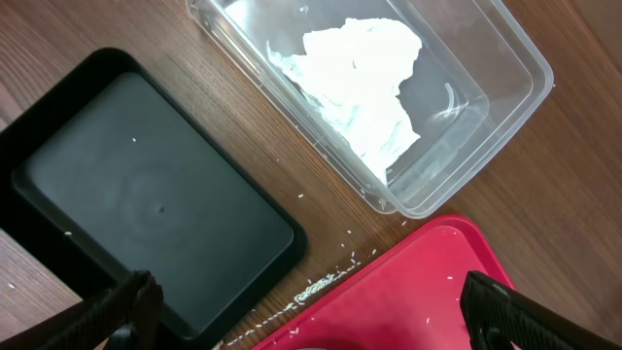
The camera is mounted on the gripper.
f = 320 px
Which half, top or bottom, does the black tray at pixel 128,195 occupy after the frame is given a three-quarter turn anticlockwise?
Top

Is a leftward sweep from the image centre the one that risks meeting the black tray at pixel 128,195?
Yes

